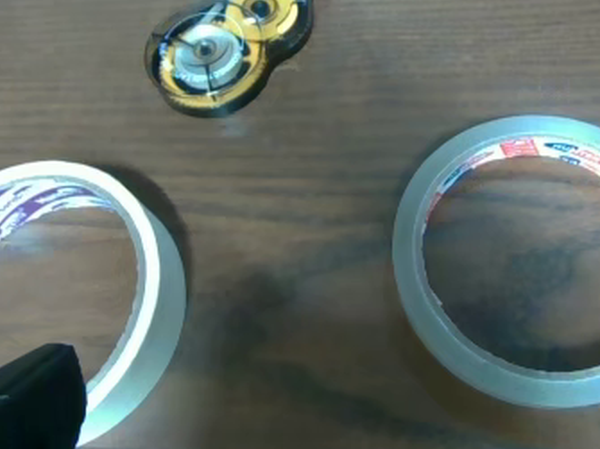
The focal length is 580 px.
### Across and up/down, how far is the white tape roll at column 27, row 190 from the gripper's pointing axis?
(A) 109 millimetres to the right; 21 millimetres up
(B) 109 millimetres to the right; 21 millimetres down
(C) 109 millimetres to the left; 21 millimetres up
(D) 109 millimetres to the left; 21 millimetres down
D

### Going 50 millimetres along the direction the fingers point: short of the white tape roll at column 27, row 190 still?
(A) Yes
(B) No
A

